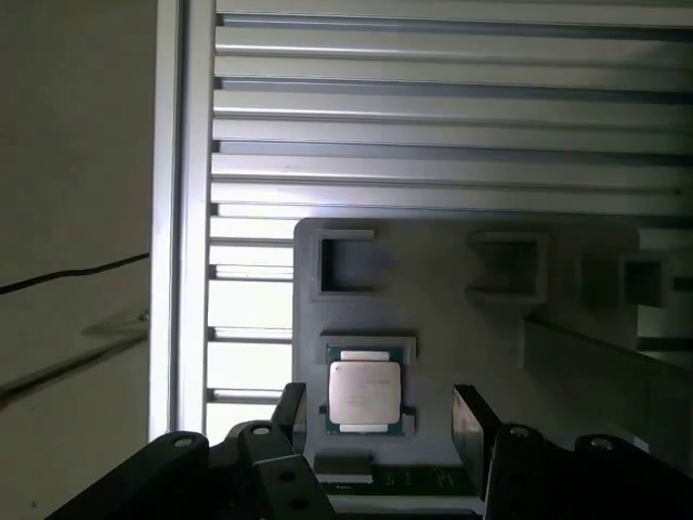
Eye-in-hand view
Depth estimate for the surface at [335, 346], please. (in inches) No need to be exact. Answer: 10
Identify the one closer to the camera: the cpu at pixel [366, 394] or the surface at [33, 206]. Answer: cpu at pixel [366, 394]
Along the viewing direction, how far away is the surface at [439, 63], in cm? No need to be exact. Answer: 27
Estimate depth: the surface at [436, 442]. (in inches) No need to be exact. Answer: 11
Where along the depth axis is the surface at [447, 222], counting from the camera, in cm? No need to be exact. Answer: 27
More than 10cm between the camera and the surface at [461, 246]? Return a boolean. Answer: True
